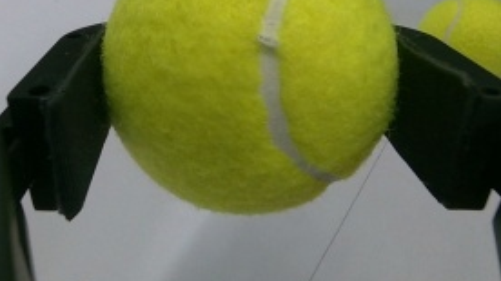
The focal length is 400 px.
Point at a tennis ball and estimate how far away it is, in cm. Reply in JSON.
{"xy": [251, 44], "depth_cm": 7.4}
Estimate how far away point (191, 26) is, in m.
0.076
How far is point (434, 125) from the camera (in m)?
0.086
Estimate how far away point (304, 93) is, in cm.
7.6
